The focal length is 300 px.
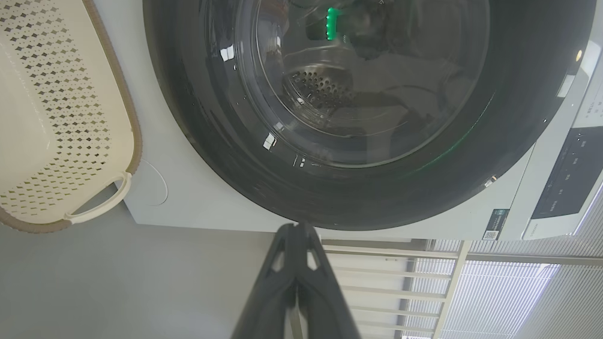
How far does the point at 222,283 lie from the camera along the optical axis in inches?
38.26

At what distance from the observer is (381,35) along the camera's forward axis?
1.185ft

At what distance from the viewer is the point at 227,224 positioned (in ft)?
1.711

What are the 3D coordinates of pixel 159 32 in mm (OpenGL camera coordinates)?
(-158, 153, -327)

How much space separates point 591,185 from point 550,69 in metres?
0.211

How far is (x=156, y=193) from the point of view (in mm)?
510

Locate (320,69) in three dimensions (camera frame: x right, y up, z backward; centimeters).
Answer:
(2.5, 13.1, -39.0)

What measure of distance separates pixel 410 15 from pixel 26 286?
607mm

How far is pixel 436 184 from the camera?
373mm

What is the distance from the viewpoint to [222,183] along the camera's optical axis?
1.557 feet

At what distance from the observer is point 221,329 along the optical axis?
0.954m

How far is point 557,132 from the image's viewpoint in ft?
1.126

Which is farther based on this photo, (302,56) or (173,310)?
(173,310)

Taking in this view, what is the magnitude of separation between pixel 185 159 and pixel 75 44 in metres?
0.202

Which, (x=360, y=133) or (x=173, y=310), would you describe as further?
(x=173, y=310)

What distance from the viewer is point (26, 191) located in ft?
1.199

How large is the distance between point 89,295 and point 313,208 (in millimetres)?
410

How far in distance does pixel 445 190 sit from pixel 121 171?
0.441 m

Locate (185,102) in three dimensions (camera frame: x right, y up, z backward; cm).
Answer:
(-14.1, 8.1, -36.0)

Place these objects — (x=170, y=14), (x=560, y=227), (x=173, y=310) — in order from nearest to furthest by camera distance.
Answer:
(x=170, y=14) → (x=560, y=227) → (x=173, y=310)

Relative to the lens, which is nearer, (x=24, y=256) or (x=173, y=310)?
(x=24, y=256)

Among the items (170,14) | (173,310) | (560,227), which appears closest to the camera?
(170,14)

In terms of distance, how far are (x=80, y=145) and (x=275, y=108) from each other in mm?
295
